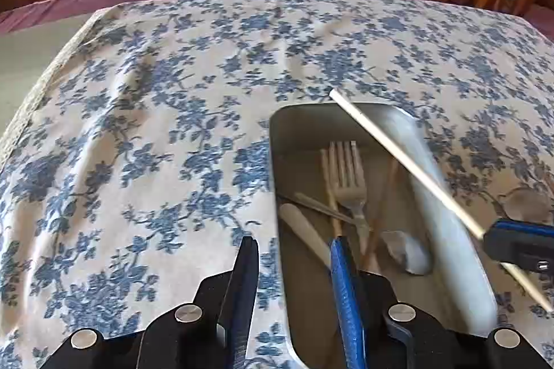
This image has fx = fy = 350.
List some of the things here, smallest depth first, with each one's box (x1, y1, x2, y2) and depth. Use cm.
- silver spoon: [381, 230, 433, 275], 25.2 cm
- silver fork: [329, 141, 381, 273], 28.7 cm

